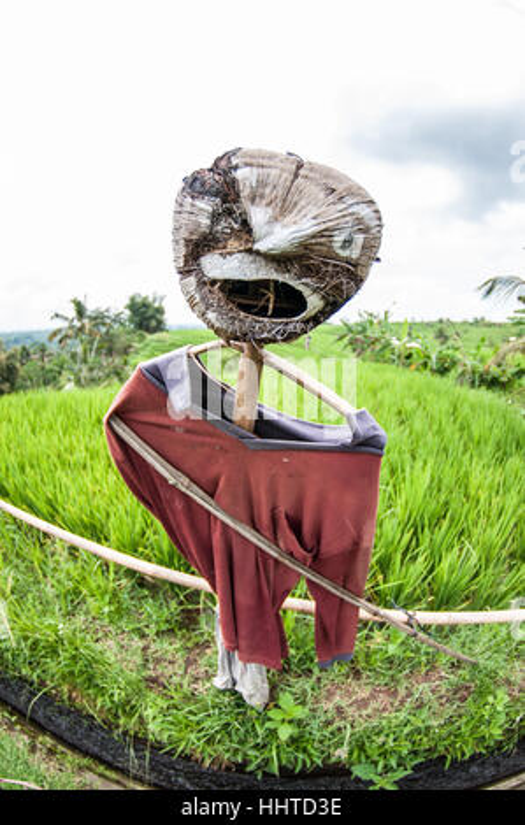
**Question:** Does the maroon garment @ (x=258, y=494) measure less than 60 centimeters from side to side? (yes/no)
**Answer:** Yes.

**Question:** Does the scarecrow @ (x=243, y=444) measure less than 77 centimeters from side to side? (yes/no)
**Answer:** Yes.

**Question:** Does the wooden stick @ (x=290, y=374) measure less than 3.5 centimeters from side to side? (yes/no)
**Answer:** Yes.

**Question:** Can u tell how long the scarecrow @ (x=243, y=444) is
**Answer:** 81.9 centimeters.

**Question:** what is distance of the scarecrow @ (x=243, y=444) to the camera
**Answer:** 91.2 centimeters.

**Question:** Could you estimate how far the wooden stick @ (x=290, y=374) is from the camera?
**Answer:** 86.7 centimeters.

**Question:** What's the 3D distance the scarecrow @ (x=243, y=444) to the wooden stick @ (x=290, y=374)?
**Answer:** 12.8 centimeters.

